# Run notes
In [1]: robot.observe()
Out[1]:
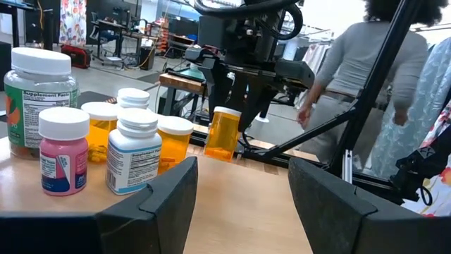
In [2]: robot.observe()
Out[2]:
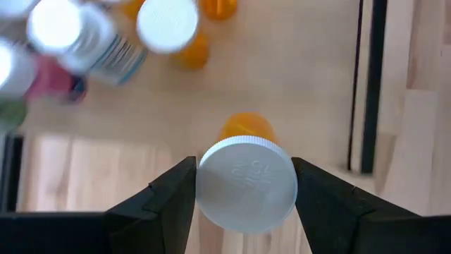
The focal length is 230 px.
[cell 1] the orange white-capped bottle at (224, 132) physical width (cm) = 4.0
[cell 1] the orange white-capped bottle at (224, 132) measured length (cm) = 7.0
